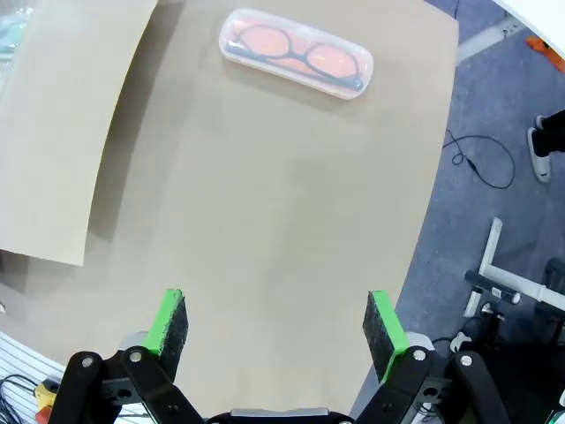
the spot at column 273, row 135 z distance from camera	32.6 centimetres
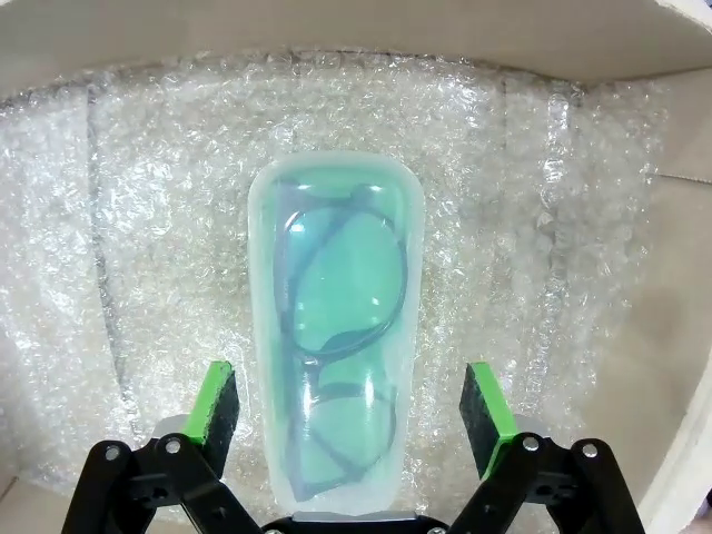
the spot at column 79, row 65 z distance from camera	11.7 centimetres
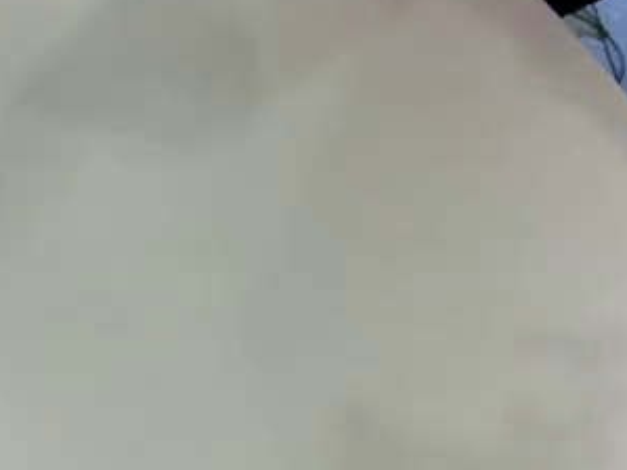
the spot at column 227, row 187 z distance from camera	43.2 centimetres
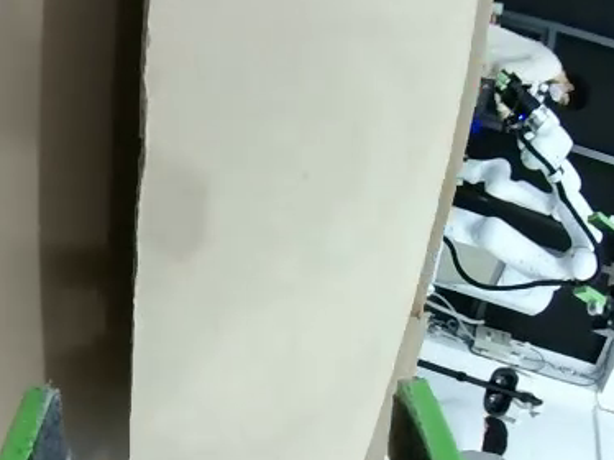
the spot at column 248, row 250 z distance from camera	17.3 centimetres
